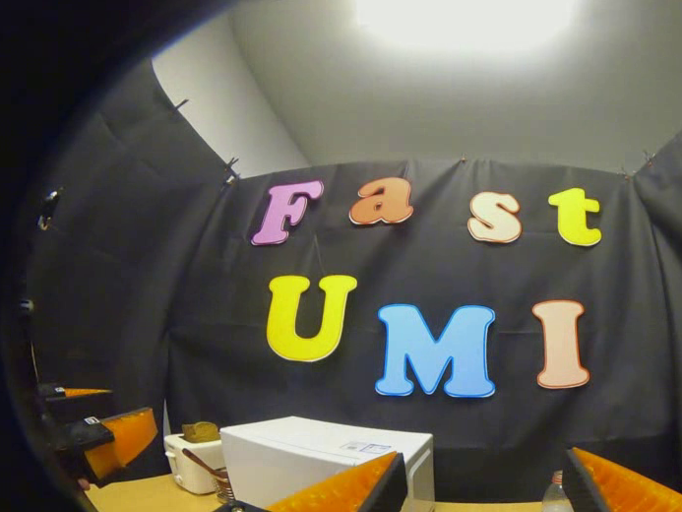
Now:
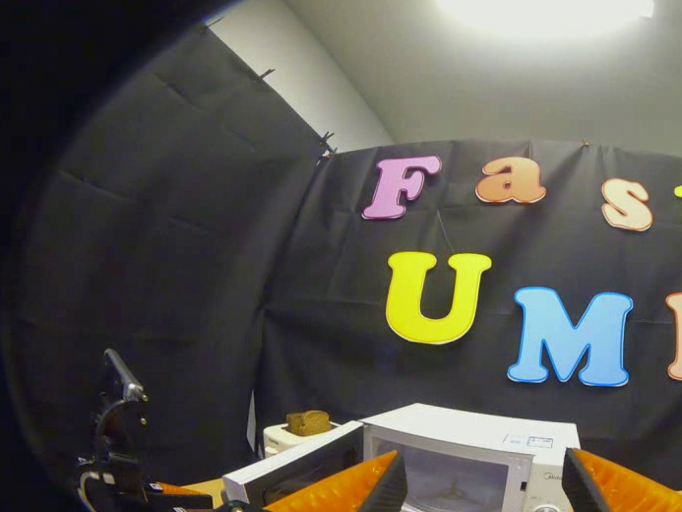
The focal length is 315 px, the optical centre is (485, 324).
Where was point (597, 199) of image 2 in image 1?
[465, 214]
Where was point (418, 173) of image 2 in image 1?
[302, 199]
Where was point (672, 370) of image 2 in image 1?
[542, 379]
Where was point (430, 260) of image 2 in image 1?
[304, 283]
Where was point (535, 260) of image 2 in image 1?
[400, 278]
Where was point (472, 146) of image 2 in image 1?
[355, 168]
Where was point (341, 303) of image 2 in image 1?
[231, 327]
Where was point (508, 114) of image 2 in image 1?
[413, 133]
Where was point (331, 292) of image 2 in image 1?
[223, 317]
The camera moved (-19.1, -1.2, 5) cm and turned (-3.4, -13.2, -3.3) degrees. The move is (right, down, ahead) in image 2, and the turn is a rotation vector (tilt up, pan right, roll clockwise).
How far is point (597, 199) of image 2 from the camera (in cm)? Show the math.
In image 1: (465, 214)
Lens distortion: too large to triangulate
Depth ~ 96.7 cm
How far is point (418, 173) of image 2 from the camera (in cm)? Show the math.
In image 1: (302, 199)
Lens distortion: too large to triangulate
Depth ~ 107.9 cm
